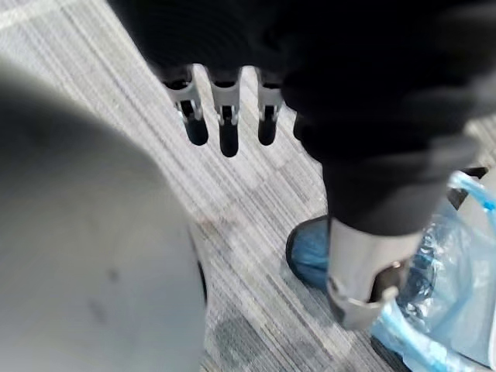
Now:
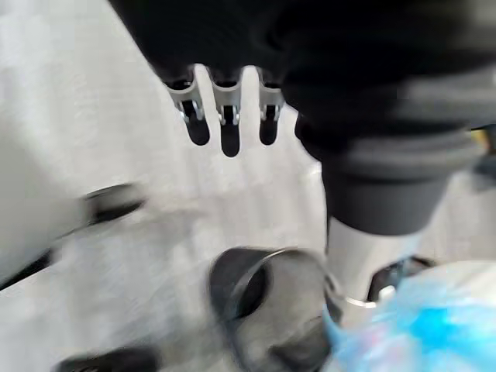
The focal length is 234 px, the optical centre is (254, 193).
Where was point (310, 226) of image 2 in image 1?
hidden
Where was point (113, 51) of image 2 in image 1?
[100, 116]
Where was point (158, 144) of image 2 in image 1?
[176, 181]
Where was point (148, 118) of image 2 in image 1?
[157, 162]
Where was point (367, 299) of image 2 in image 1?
on the gripper
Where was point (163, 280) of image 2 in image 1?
[236, 299]
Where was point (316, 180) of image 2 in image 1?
hidden
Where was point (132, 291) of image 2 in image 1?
[214, 320]
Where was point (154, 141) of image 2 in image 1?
[172, 180]
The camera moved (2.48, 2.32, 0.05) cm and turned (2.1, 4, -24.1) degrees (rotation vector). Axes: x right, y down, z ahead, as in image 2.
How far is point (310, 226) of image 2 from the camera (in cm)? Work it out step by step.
Match in image 1: hidden, so can't triangulate
Depth by eye ≈ 69.2 cm
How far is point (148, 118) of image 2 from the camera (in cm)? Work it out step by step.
Match in image 1: (157, 162)
Lens distortion: small
Without the rotation = (157, 162) rotated by (-2.1, -4, 24.1) degrees = (159, 129)
Shift in x = 159 - 148 = 11 px
Pixels from centre = 159 - 254 = -95 px
Depth = (focal length × move right - pixels from centre × move ahead) / shift = (234 × 2.48 - (-95) × 0.05) / 11 = (580.32 - (-4.75)) / 11 = 585.07 / 11 = 53.2 cm
